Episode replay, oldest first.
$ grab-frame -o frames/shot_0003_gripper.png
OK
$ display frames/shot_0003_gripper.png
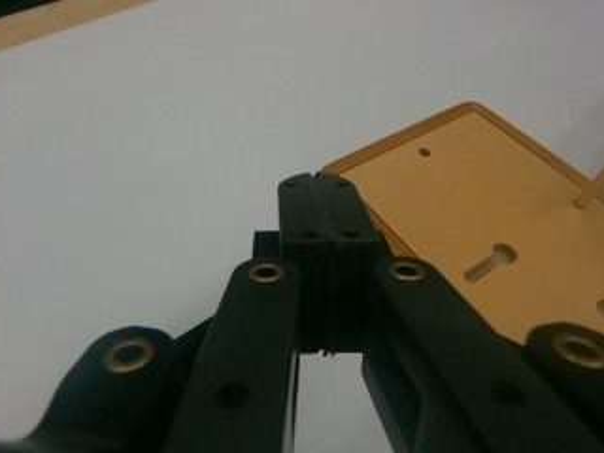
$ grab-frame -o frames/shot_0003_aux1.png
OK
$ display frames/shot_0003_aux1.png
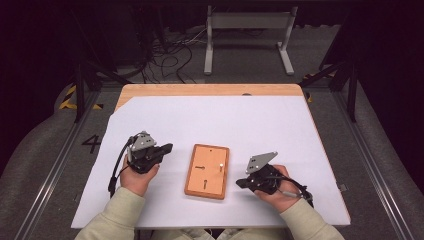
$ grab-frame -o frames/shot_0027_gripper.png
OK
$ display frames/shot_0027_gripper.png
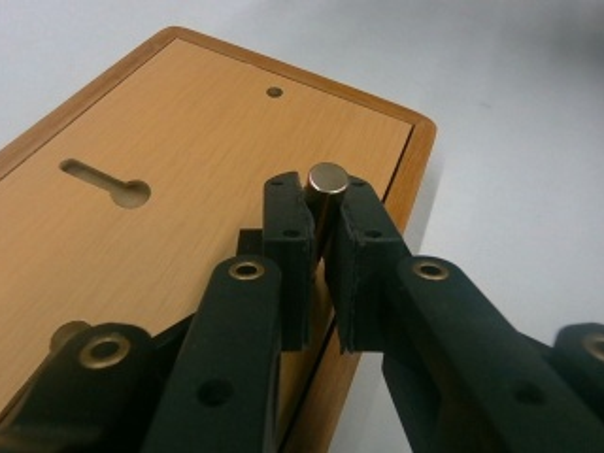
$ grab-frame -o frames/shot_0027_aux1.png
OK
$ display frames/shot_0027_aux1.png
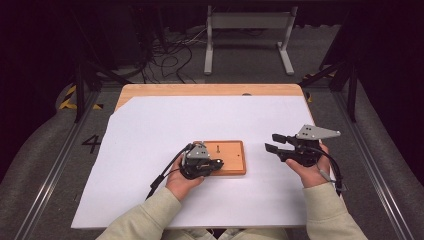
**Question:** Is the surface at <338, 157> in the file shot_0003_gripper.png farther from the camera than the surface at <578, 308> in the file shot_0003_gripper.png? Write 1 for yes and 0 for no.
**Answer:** 1

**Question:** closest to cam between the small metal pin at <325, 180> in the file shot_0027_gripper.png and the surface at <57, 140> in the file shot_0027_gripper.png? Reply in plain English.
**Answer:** The small metal pin at <325, 180> in the file shot_0027_gripper.png is nearer.

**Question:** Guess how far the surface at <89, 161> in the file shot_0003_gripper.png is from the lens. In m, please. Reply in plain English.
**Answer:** 0.233 meters, roughly.

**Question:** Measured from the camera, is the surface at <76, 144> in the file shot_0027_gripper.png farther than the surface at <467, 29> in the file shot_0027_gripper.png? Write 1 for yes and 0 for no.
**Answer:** 0

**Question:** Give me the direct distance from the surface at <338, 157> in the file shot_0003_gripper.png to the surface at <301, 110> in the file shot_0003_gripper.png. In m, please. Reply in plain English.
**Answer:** Just about 0.049 meters.

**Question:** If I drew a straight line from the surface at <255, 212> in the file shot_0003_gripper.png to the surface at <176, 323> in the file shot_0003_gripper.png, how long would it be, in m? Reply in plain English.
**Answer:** About 0.072 meters.

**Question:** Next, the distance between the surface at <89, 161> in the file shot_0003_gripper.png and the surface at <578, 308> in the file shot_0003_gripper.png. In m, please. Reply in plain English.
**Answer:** Estimated: 0.260 meters.

